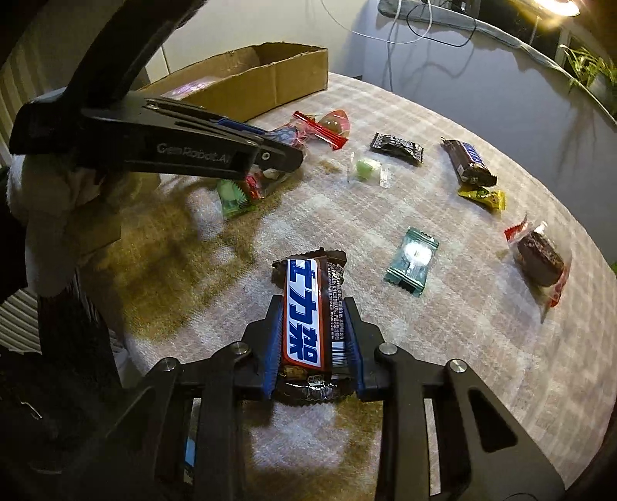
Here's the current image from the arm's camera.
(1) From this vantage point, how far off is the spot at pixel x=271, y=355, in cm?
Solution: 7.6 cm
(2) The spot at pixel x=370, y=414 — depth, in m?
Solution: 0.094 m
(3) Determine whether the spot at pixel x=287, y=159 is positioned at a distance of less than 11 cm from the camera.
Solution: No
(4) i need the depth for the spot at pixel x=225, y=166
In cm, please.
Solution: 9.2 cm
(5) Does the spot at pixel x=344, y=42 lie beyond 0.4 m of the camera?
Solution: Yes
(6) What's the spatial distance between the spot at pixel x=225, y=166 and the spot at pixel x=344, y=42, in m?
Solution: 0.699 m
